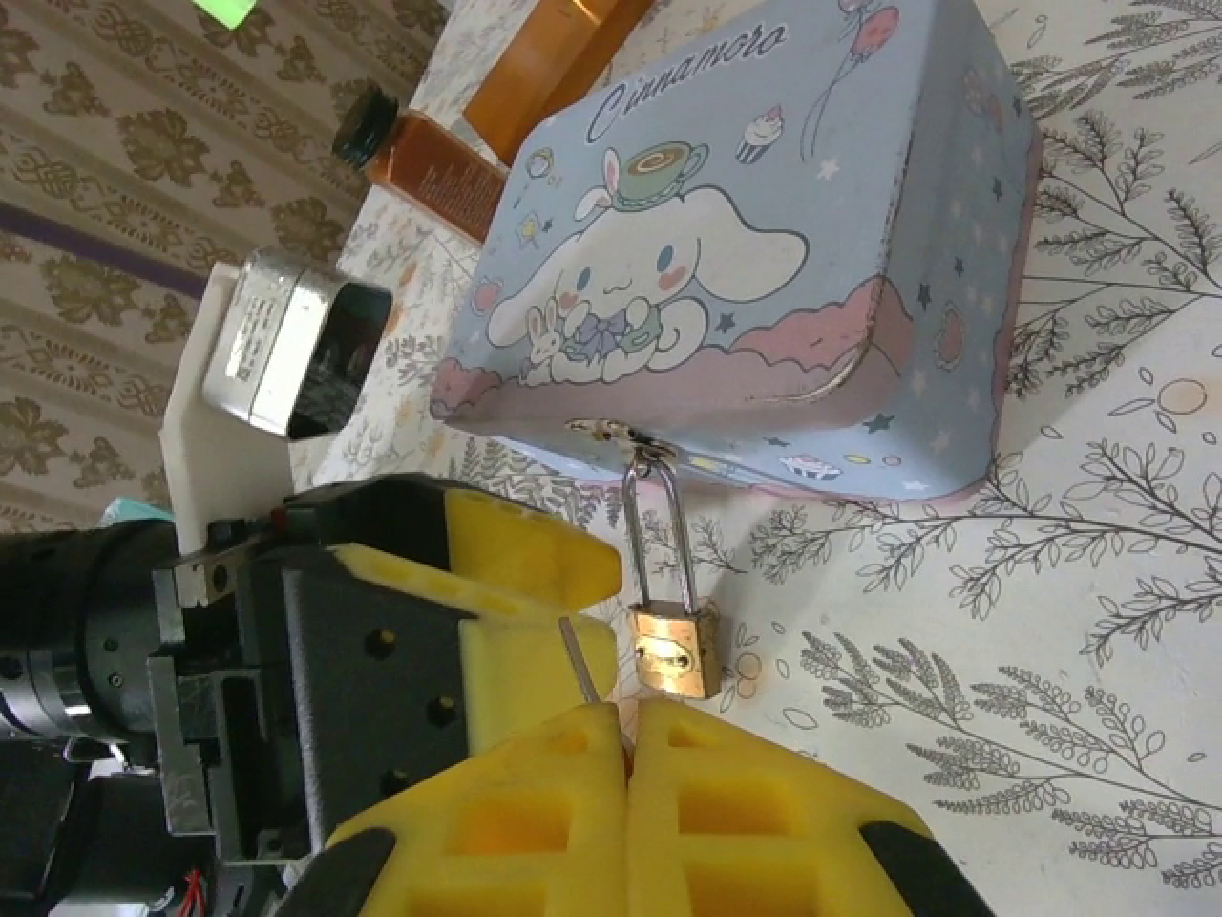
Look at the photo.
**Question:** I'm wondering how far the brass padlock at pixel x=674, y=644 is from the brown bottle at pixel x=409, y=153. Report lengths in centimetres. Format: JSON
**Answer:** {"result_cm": 29.6}

